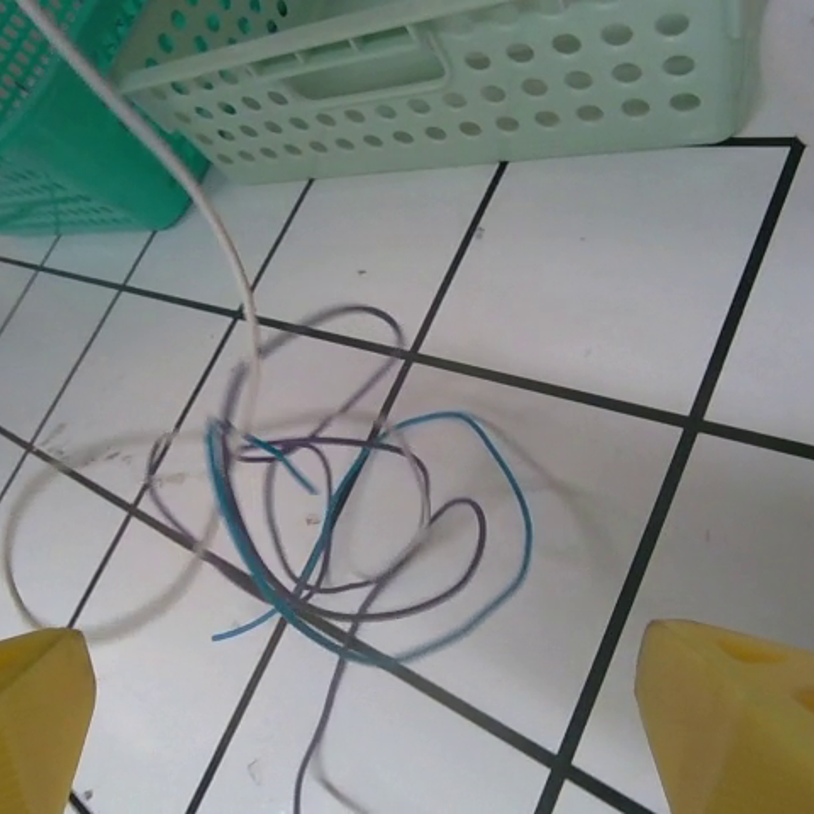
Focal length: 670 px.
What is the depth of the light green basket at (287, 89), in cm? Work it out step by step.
Physical span ≈ 23.1 cm
Edges: (126, 91), (747, 91)
Span in pixels = 747 - 126 = 621 px
Distance = focal length × physical span / span in pixels = 670 × 23.1 / 621 = 24.9 cm
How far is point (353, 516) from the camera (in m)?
0.23
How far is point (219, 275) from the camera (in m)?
0.33
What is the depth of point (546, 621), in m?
0.19
